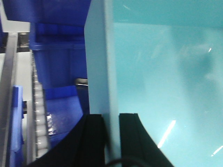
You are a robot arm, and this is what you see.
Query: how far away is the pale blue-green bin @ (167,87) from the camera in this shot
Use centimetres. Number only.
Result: 21.6
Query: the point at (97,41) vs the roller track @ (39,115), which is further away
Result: roller track @ (39,115)
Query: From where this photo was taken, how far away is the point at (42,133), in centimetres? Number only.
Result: 48.8
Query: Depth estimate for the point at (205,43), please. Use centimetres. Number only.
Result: 25.6
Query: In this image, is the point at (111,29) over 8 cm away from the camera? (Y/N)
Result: Y
